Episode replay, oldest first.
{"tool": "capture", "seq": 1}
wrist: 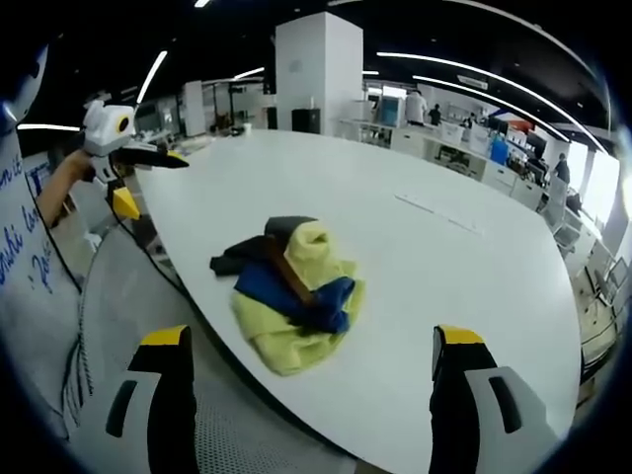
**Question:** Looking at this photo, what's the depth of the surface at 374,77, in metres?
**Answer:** 4.819 m

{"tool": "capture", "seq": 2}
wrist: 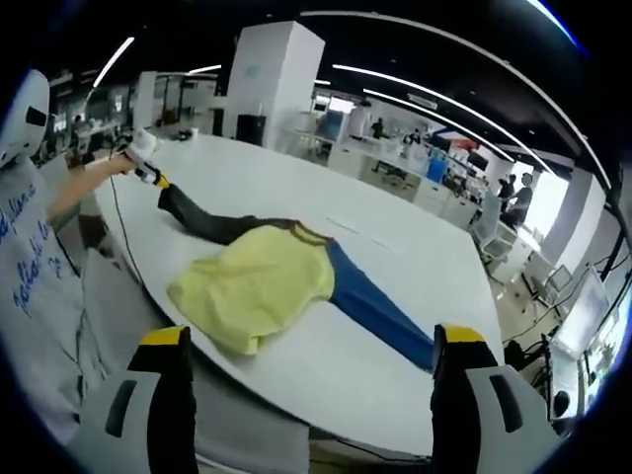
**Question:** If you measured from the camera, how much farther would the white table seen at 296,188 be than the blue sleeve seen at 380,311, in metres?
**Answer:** 0.467 m

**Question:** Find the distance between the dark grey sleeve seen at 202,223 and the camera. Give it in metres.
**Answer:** 0.526 m

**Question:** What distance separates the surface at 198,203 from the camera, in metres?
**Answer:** 0.633 m

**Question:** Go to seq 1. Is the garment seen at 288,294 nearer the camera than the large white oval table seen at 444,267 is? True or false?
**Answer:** True

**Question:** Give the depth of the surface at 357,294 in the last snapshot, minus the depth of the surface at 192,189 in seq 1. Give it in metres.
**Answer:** -0.197 m

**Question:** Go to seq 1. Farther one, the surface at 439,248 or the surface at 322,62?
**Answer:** The surface at 322,62

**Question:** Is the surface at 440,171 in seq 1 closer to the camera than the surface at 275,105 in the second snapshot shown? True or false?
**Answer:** True

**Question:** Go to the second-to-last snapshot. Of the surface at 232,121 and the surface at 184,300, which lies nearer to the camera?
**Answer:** The surface at 184,300

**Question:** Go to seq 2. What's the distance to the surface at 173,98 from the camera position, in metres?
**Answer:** 4.313 m

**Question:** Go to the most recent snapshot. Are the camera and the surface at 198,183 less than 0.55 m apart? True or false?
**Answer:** False

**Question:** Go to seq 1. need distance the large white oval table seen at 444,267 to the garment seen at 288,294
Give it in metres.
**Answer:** 0.308 m

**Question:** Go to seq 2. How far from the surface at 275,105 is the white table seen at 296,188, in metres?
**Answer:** 2.316 m

